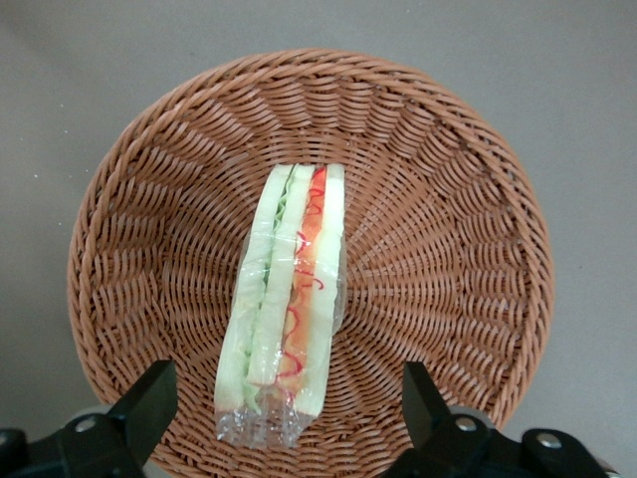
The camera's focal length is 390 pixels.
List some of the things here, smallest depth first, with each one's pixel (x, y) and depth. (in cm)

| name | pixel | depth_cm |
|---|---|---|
| wrapped sandwich | [273, 369] | 16.7 |
| brown wicker basket | [450, 271] | 27.5 |

